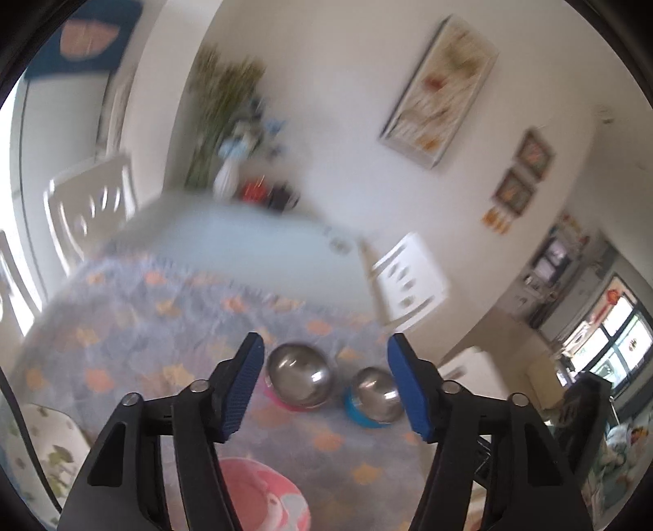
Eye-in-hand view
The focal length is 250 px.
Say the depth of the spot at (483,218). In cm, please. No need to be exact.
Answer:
approx. 104 cm
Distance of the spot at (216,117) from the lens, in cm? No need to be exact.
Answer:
approx. 70 cm
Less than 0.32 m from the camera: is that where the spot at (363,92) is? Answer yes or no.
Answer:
no
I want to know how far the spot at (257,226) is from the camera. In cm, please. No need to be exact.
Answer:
approx. 81 cm
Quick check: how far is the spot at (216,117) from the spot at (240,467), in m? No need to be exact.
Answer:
approx. 0.95 m
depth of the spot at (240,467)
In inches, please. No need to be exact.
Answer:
approx. 9 in
